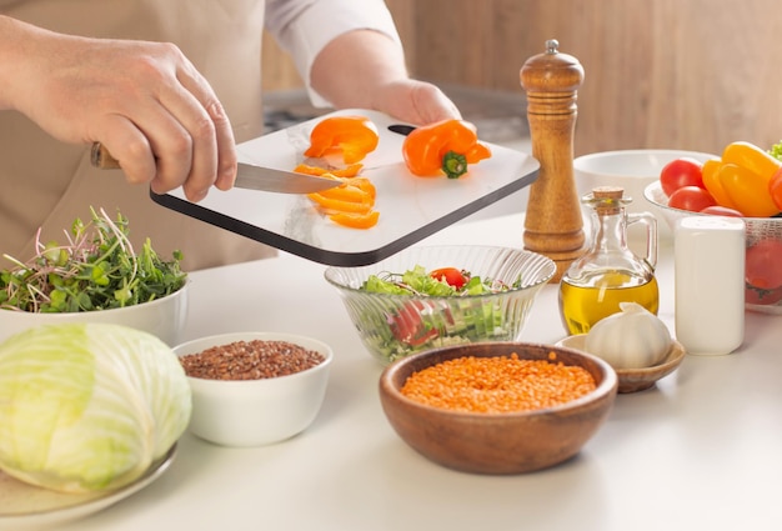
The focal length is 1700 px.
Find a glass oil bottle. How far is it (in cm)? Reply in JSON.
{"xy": [608, 265], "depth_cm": 145.0}
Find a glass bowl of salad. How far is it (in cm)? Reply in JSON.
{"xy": [440, 297], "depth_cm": 136.0}
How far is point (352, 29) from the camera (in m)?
2.086
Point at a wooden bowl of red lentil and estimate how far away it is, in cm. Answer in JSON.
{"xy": [497, 405], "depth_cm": 121.4}
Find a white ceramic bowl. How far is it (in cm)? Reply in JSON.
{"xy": [256, 396], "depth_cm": 124.5}
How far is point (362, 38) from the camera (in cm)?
207.7
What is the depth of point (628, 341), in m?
1.349
